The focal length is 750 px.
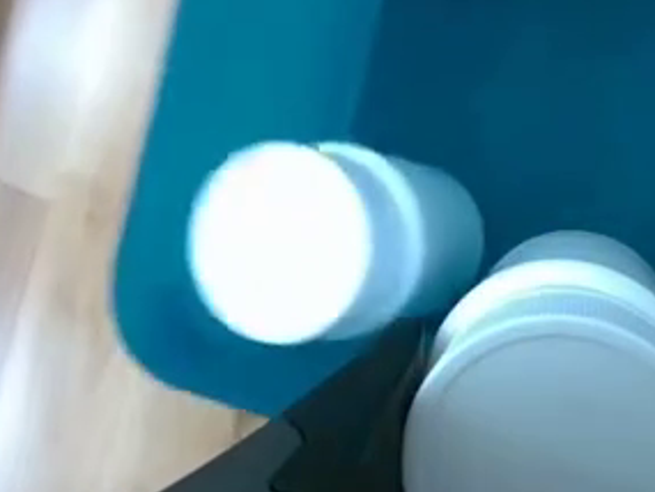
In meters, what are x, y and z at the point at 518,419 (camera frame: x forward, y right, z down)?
(0.076, 0.020, 0.018)

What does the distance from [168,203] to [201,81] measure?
0.024 metres

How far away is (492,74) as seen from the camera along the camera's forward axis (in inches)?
7.37

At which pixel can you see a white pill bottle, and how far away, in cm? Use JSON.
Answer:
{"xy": [555, 435], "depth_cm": 7.5}

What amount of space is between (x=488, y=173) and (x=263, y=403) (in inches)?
3.31

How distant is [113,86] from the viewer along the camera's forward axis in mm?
240

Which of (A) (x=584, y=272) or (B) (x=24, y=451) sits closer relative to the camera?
(A) (x=584, y=272)

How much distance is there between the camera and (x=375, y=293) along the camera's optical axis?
0.132 meters

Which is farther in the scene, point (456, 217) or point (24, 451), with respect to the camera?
point (24, 451)

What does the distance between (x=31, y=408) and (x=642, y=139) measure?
198mm

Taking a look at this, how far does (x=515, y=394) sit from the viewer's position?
0.250ft

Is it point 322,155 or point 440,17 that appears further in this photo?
point 440,17

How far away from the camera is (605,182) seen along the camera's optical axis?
174mm

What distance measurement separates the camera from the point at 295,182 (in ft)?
0.430

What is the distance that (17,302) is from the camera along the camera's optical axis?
0.255 m

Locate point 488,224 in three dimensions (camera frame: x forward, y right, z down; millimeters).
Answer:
(187, 41, -6)

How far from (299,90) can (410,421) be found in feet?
0.374

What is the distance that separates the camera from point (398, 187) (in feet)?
0.459
